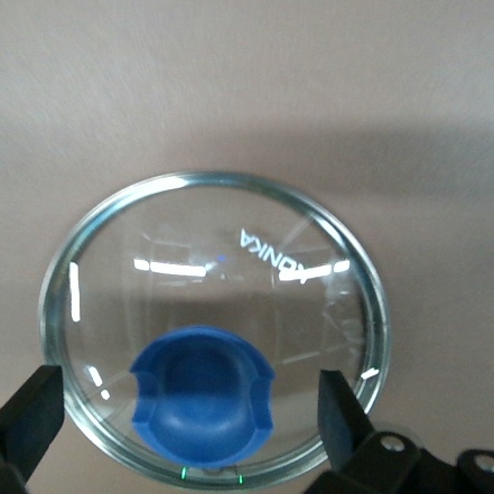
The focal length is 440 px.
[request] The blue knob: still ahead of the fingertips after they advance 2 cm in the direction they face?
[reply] No.
